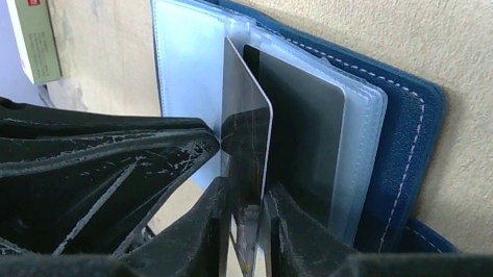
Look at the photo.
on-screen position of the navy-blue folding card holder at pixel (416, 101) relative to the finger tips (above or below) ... above
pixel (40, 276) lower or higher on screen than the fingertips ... lower
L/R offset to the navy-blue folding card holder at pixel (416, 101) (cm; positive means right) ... 4.3
